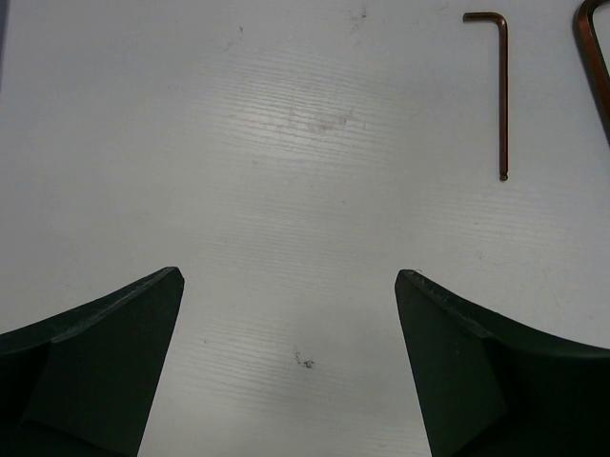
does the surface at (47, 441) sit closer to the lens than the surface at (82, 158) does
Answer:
yes
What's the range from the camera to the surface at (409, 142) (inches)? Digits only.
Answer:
11.2
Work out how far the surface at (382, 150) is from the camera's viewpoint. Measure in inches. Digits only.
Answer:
11.2
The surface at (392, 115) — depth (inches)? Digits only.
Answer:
11.2
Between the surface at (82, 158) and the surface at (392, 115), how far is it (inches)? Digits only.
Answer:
9.8
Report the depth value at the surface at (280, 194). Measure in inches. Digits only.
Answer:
11.4
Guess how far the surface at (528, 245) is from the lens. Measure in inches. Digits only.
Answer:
11.0
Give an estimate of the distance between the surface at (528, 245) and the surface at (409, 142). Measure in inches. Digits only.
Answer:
4.7
